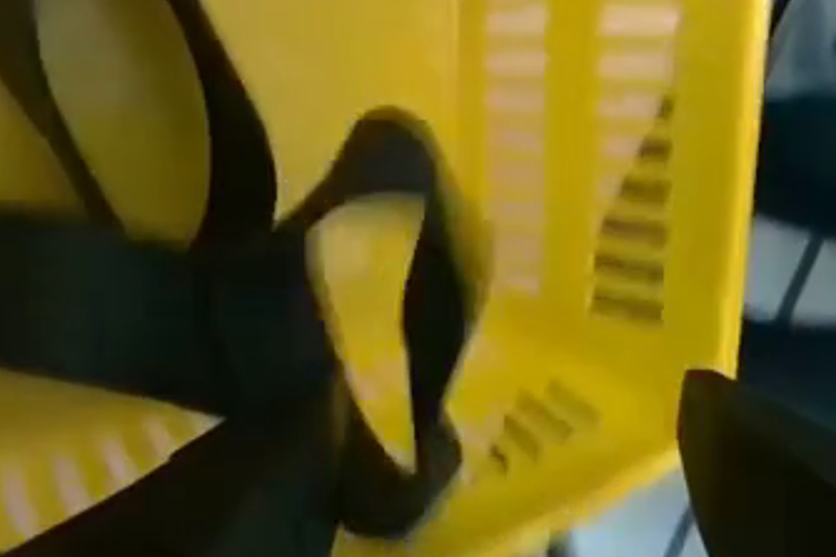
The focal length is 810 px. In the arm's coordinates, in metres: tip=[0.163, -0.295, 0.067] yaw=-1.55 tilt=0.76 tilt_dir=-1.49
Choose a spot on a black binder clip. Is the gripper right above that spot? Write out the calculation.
Black binder clip: at (213, 310)
Where the gripper would land: (432, 366)
Error right in the image ≈ -0.027 m
Error up in the image ≈ 0.012 m
Image right, in the arm's axes = (cos(yaw), sin(yaw)) = (cos(-1.55), sin(-1.55)) = (0.021, -1.000)
Image up, in the arm's axes = (-sin(yaw), cos(yaw)) = (1.000, 0.021)
Move = error right · image right + error up · image up = -0.027 · (0.021, -1.000) + 0.012 · (1.000, 0.021) = (0.011, 0.027) m
Target = tip + move = (0.163, -0.295) + (0.011, 0.027) = (0.174, -0.268) m
Distance to move = √(0.011² + 0.027²) = 0.029 m
Lined up (within 0.02 m)? 0.029 ≥ 0.02, so no
